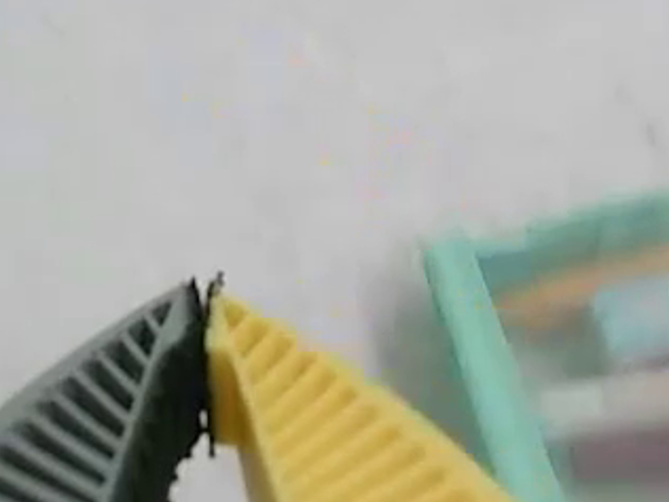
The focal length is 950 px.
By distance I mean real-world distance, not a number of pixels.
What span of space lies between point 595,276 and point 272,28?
131mm

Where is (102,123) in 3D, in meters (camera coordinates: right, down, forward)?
(-0.069, -0.038, 0.281)

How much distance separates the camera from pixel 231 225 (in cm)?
25.2

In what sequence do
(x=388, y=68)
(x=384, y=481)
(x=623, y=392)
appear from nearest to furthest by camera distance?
(x=384, y=481) < (x=623, y=392) < (x=388, y=68)

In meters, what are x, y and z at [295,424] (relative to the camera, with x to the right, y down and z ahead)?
(-0.004, 0.019, 0.110)

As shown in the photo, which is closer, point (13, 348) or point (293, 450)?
point (293, 450)

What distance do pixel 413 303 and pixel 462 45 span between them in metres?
0.090

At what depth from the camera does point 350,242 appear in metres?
0.244

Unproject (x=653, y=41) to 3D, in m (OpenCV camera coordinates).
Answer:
(0.090, -0.059, 0.272)

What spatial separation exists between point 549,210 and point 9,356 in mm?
139

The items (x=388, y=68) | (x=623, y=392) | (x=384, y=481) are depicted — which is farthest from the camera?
(x=388, y=68)

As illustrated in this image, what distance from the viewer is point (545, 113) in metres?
0.262

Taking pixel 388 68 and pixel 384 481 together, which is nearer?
pixel 384 481

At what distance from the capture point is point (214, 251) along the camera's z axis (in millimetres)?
249

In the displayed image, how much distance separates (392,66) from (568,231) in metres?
0.083

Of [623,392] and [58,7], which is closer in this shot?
[623,392]

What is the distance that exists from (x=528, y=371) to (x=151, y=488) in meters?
0.126

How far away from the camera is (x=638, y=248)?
0.736 feet

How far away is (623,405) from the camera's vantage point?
208 millimetres

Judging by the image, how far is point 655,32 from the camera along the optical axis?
274 millimetres

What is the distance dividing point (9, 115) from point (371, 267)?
12.9 centimetres

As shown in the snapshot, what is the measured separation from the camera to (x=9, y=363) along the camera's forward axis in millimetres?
236

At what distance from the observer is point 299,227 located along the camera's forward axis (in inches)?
9.81
